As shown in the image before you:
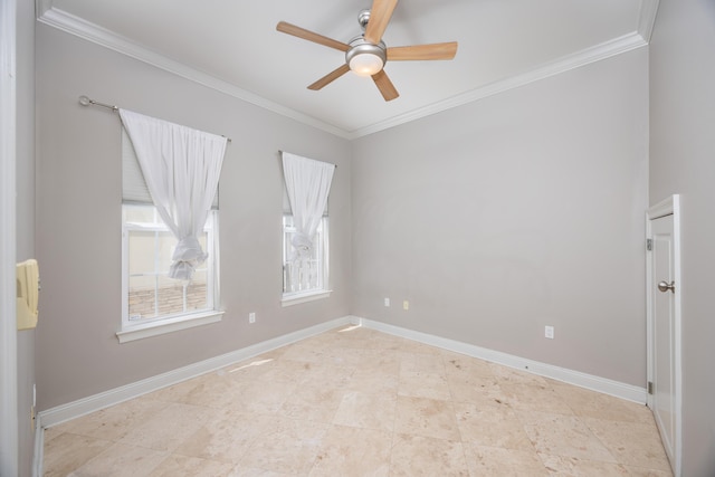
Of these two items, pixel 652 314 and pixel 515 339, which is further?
pixel 515 339

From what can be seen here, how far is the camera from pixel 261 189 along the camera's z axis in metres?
3.29

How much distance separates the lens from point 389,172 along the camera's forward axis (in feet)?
13.0

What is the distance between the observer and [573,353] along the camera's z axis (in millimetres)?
2578

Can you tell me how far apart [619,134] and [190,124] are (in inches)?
149

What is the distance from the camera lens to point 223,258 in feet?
9.71

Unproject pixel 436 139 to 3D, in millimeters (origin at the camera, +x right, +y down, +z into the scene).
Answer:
(961, -1213, 3516)

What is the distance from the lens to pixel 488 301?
3086 millimetres

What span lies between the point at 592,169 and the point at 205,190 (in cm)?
352

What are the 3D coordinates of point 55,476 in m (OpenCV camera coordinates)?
(-1.67, 1.32, 1.59)

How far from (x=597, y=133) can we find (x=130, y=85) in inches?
156

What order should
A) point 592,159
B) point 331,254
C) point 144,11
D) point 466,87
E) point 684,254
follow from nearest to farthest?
1. point 684,254
2. point 144,11
3. point 592,159
4. point 466,87
5. point 331,254

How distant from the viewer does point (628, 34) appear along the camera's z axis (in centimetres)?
228

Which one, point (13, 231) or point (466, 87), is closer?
point (13, 231)

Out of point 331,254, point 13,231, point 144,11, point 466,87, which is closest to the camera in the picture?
point 13,231

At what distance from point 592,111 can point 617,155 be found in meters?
0.45

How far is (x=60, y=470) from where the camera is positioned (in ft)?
5.36

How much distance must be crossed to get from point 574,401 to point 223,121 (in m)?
4.07

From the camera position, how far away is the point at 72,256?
2104mm

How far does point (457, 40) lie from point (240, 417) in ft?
11.1

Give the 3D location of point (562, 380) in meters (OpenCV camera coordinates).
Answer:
(1.86, 1.29, 2.62)

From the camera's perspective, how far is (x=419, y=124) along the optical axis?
144 inches
